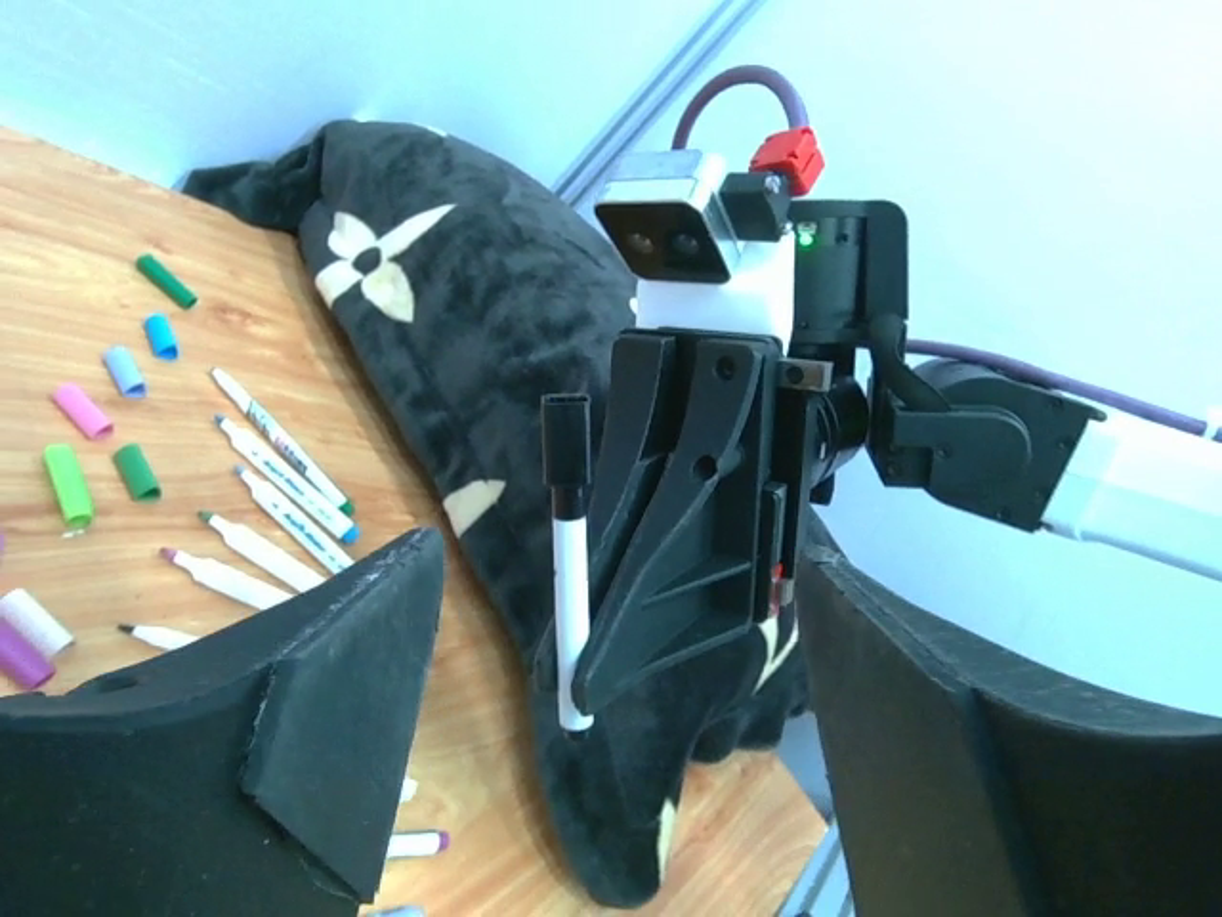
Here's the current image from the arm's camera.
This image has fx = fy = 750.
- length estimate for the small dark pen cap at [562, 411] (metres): 0.03
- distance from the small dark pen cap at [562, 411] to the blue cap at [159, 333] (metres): 0.39
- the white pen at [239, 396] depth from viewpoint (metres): 0.48
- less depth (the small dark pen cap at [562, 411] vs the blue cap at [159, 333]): small dark pen cap
